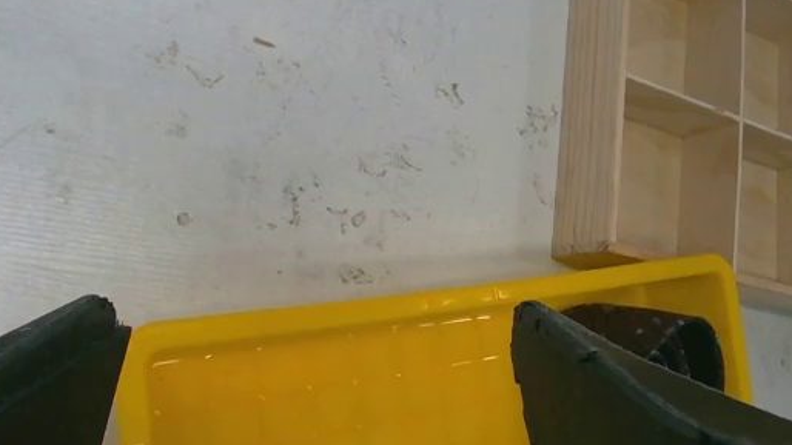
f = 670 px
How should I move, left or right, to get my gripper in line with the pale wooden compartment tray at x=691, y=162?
right
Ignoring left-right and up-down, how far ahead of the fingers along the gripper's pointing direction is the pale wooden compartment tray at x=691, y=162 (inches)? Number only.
10.6
